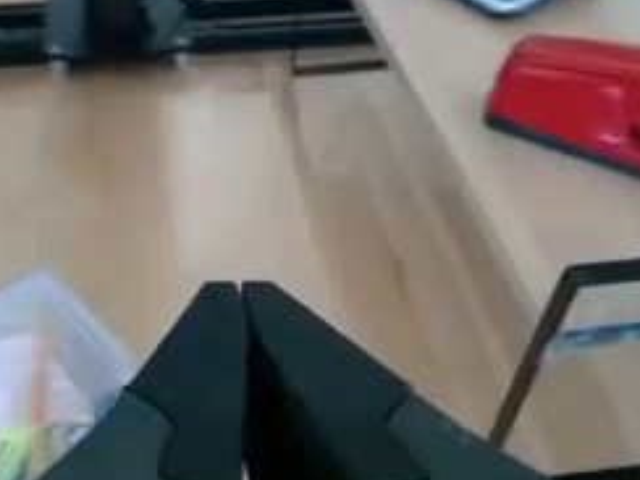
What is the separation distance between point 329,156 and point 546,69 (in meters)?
0.249

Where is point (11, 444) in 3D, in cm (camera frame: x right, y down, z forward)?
(-15.8, 10.6, 42.5)

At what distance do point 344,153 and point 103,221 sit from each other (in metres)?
0.197

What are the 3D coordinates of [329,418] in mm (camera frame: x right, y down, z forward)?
(0, 15, 73)

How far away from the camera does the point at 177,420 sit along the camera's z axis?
0.229 feet

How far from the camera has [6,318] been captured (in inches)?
19.76

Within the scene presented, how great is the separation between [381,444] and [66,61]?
707 millimetres

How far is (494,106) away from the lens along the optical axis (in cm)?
46.9

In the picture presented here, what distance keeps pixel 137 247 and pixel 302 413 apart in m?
0.517

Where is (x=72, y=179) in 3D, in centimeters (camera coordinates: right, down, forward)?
(-18.5, -4.5, 61.8)

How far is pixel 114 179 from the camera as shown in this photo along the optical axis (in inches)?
24.59

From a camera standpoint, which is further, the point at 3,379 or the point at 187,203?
the point at 187,203

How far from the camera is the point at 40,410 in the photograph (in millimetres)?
468

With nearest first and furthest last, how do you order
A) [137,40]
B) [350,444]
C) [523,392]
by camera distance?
[350,444] → [523,392] → [137,40]

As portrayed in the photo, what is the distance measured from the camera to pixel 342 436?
0.231 feet

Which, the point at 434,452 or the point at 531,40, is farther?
the point at 531,40

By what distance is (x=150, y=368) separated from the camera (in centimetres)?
8.1

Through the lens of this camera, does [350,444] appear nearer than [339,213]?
Yes

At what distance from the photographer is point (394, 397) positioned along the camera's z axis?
7.9cm

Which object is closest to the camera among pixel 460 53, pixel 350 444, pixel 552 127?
pixel 350 444

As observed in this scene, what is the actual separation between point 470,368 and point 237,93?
30.5 centimetres

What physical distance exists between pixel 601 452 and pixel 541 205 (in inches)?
6.49

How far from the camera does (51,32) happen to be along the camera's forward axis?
695 mm
